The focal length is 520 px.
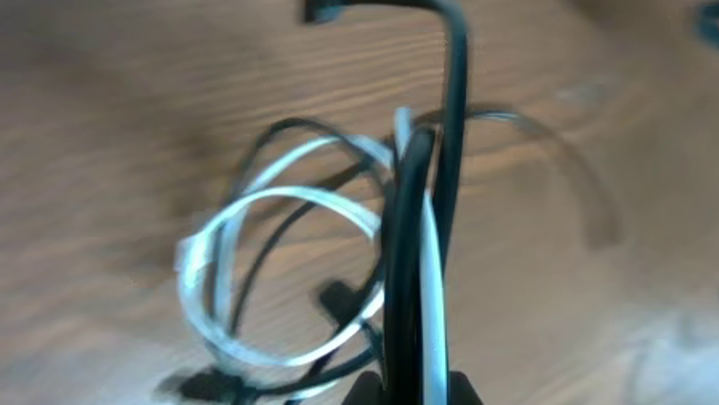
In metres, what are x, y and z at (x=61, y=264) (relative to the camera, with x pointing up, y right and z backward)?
(-0.029, -0.137, -0.254)

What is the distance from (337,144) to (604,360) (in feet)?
0.904

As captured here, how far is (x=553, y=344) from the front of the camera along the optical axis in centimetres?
37.4

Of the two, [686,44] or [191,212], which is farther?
[686,44]

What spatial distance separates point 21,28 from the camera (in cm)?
26.0

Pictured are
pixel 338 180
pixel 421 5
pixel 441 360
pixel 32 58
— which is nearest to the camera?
pixel 441 360

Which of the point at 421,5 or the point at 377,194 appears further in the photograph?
the point at 421,5

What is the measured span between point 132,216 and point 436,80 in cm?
20.8

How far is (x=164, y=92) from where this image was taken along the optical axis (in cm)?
28.3

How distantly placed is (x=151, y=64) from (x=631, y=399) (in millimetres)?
423

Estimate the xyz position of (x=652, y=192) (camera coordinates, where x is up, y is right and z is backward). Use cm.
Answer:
(0.9, 26.4, -44.3)

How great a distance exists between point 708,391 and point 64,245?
1.726ft

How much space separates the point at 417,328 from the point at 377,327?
243mm

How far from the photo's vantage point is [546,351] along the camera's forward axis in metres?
0.371

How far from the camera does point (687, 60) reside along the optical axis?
1.610ft

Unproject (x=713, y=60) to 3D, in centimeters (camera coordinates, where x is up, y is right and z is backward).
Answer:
(15.1, 37.2, -51.2)

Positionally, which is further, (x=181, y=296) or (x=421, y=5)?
(x=421, y=5)

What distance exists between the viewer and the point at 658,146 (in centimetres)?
45.5

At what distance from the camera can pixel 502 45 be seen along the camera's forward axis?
1.268 feet

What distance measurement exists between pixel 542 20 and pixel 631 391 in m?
0.314

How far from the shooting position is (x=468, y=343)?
1.125 ft

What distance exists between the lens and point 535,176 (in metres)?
0.386

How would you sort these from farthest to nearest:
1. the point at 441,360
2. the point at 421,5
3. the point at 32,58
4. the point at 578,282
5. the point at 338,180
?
the point at 578,282, the point at 421,5, the point at 338,180, the point at 32,58, the point at 441,360
